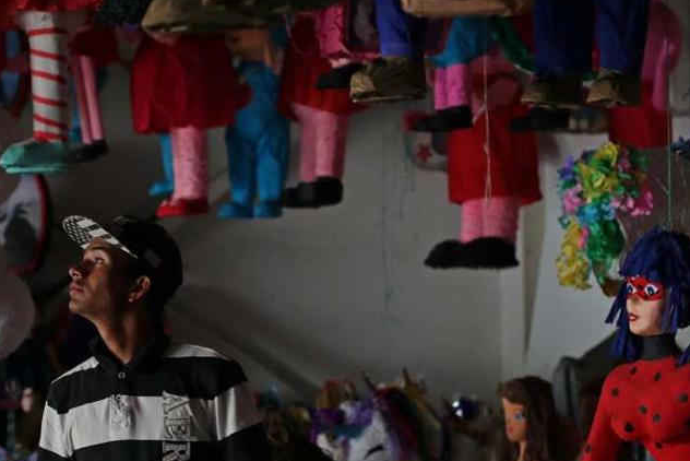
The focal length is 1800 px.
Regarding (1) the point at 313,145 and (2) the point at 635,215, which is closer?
(2) the point at 635,215

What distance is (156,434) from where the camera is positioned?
3.13 meters

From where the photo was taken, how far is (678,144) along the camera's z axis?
202 inches

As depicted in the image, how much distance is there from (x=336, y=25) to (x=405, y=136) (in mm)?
3464

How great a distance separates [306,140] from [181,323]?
7.20 ft

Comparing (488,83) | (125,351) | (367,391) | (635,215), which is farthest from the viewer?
(367,391)

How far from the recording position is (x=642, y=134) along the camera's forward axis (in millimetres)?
6204

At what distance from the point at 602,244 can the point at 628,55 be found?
47.9 inches

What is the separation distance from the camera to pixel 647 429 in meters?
3.92

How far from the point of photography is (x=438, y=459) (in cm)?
678

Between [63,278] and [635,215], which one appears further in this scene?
[63,278]

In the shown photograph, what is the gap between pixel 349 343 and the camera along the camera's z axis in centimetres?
920

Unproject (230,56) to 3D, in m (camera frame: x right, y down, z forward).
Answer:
(-0.44, -0.67, 6.92)

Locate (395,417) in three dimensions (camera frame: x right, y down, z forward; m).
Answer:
(0.17, 0.62, 5.94)

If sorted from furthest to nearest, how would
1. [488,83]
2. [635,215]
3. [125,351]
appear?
[488,83], [635,215], [125,351]

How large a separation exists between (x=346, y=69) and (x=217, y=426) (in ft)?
7.17

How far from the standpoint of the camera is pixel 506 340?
9.27 metres

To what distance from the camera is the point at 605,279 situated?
5.17 m

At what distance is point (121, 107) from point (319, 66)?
2.66 m

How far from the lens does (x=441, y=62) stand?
593cm

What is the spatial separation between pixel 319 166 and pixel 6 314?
1.35 meters

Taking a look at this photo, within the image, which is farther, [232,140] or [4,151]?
[232,140]

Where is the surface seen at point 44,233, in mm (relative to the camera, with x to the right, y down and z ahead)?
(-1414, 12, 8387)
